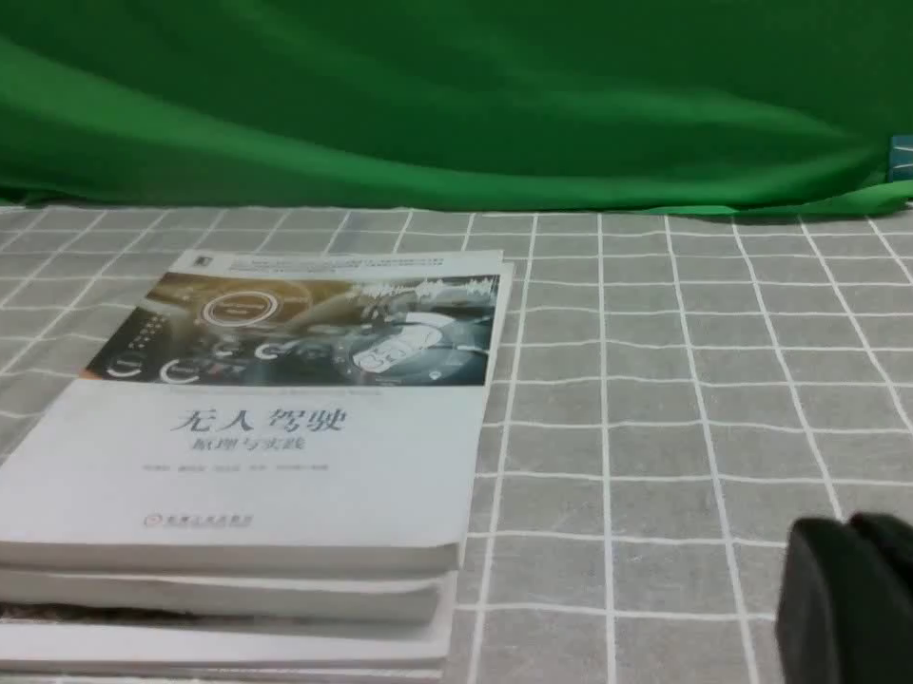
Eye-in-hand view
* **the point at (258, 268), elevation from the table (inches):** 1.4
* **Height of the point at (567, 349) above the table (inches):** 0.0
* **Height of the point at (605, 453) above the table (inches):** 0.0
